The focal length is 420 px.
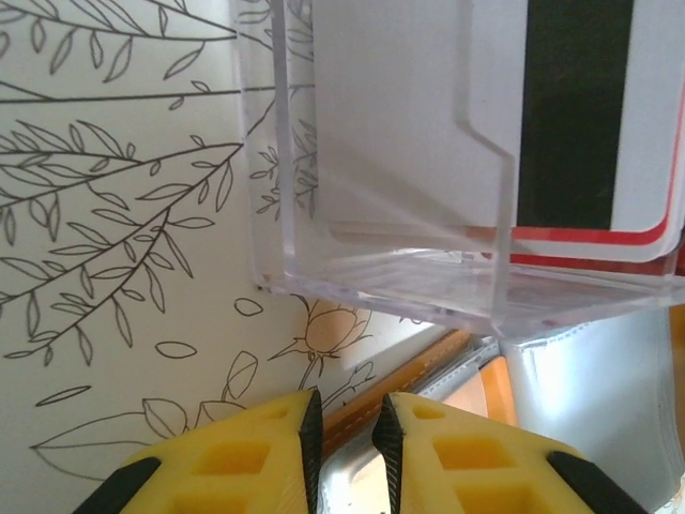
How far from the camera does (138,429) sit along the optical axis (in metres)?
0.078

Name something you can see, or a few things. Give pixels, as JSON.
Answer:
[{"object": "clear rack", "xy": [375, 246]}]

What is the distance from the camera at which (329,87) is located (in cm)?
8.1

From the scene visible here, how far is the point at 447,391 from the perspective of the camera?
108 mm

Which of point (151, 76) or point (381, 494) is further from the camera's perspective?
point (381, 494)

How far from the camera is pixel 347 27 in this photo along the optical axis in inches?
3.01

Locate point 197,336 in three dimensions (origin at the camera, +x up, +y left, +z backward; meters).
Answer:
(-0.015, 0.029, -0.081)

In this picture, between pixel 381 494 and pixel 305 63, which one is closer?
pixel 305 63

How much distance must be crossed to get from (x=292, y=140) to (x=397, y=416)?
0.057 metres

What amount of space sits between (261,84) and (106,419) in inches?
2.69

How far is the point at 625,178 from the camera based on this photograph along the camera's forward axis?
5.8cm

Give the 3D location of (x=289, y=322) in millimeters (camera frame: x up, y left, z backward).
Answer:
(-14, 12, -91)

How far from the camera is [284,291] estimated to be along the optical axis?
0.089 metres

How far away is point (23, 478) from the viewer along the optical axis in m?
0.070

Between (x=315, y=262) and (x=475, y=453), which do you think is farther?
(x=315, y=262)

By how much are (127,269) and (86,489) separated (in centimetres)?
4.1

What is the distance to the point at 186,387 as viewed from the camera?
8.1 cm

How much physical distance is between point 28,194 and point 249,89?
4.1cm
